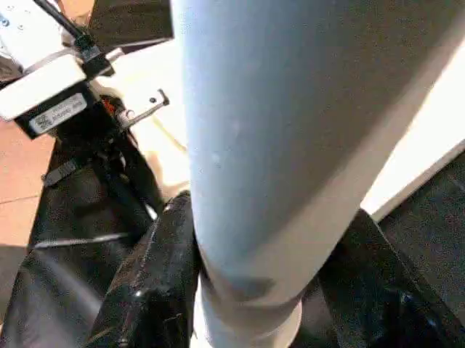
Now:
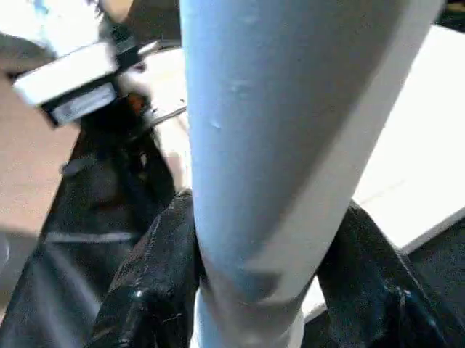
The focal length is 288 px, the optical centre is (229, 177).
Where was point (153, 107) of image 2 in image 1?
[126, 109]
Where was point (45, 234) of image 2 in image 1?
[32, 243]
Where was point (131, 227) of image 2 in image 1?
[119, 228]
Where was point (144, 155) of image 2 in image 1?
[123, 156]
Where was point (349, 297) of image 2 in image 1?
on the gripper
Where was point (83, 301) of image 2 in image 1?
[77, 301]
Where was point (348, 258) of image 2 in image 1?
on the gripper
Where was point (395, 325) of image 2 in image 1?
on the gripper
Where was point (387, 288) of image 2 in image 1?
on the gripper
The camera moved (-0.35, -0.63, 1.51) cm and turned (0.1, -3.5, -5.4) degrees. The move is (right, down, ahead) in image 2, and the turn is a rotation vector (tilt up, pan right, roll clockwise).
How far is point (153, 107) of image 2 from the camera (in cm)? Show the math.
Match in image 1: (126, 109)
Lens distortion: small
Without the rotation = (126, 109) rotated by (-0.1, 3.5, 5.4) degrees = (152, 102)
Disparity in y = 102 - 107 = -5 px, too small to triangulate
Estimated depth ≈ 22.7 cm
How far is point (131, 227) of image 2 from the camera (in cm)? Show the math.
Match in image 1: (119, 228)
Lens distortion: small
Without the rotation = (119, 228) rotated by (-0.1, 3.5, 5.4) degrees = (134, 218)
Disparity in y = 218 - 227 = -9 px, too small to triangulate
Estimated depth ≈ 24.5 cm
